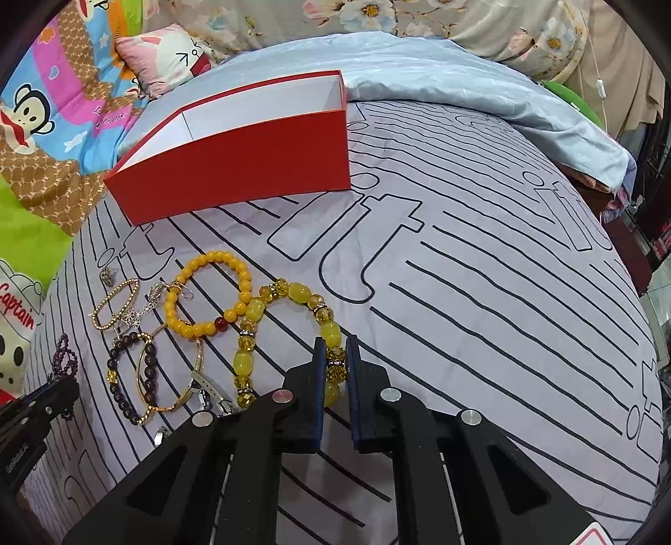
Query: Need the camera-distance difference: the striped bedsheet at (x=482, y=315) minus the spot at pixel (x=350, y=481).
[a] 2.3cm
[b] 3.7cm
Result: [b]
Query: Need the camera-distance difference: the spot at pixel (x=310, y=231) minus the spot at pixel (x=472, y=470).
[a] 8.8cm
[b] 12.9cm
Result: [b]
Query: Need the camera-distance difference: the spot at pixel (x=428, y=108) minus the spot at pixel (x=345, y=249).
[a] 13.0cm
[b] 6.6cm
Result: [a]
Query: Where along the depth axis is the open red box at (x=235, y=168), counting from the camera?
[a] 17.0cm
[b] 11.0cm
[c] 7.1cm
Result: [a]
Query: How far into the scene is the spot at pixel (x=407, y=237), counting from the camera?
[a] 10.4cm
[b] 39.4cm
[c] 25.3cm
[d] 16.2cm
Result: [d]
